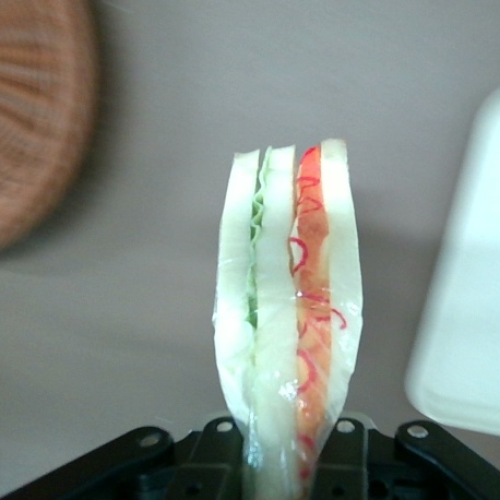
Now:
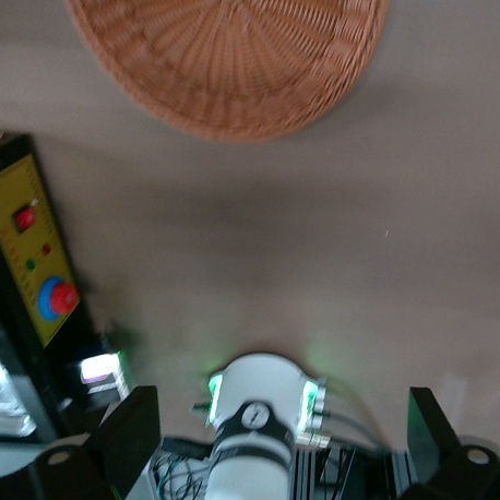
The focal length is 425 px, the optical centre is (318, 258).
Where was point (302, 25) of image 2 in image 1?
[15, 123]
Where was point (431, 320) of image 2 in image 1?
out of view
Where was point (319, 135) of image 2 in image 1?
[56, 273]
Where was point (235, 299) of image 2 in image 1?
out of view
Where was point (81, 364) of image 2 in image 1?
out of view
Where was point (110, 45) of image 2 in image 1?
out of view
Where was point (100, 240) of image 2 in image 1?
out of view
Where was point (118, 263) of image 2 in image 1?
out of view
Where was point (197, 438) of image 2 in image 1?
out of view
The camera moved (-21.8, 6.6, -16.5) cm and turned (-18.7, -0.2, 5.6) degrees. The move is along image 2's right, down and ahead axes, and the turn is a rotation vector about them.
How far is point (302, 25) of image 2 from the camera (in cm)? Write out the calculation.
Match in image 1: (15, 123)
Lens distortion: small
Without the rotation = (15, 123) rotated by (18.7, 0.2, -5.6) degrees = (-54, -15)
Disparity in x = -54 - 302 = -356 px
Pixels from centre = -54 - 318 = -372 px
Depth = (focal length * move right - pixels from centre * move ahead) / disparity = (425 * (-21.8) - (-372) * (-16.5)) / (-356) = (-9265 - 6138) / (-356) = -15403 / (-356) = 43.3 cm
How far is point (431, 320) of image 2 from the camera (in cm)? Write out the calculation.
Match in image 1: out of view, so can't triangulate
Depth by eye ≈ 65.8 cm
